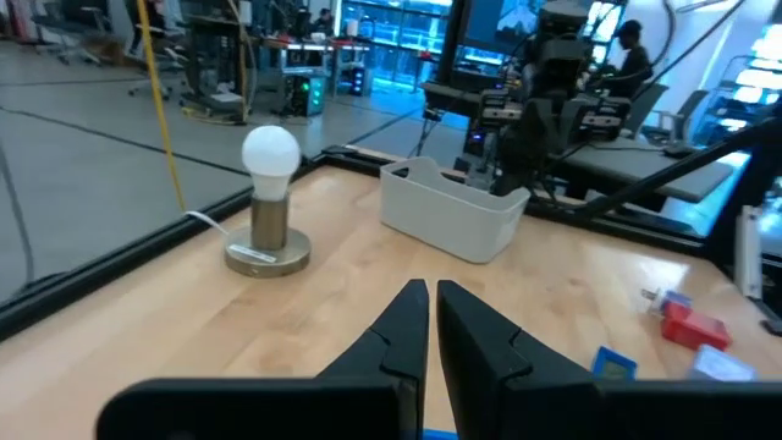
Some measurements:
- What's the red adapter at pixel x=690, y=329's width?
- Approximately 1.7 in.
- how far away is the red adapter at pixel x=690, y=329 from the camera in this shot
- Estimated at 17.1 in.
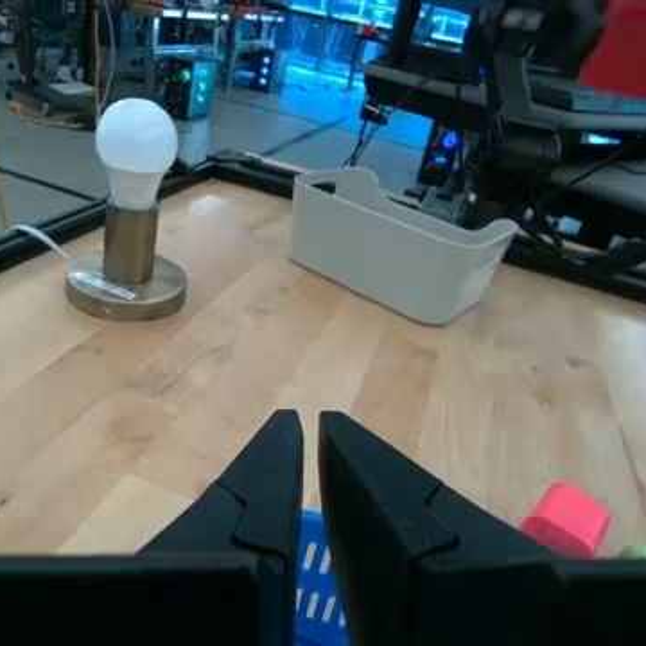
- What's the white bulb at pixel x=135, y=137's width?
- Approximately 2.1 in.
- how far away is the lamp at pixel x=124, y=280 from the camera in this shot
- Estimated at 18.2 in.
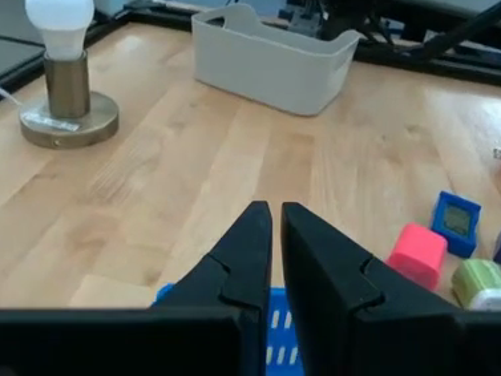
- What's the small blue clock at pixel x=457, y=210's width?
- Approximately 1.4 in.
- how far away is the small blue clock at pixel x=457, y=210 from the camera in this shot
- Estimated at 14.9 in.
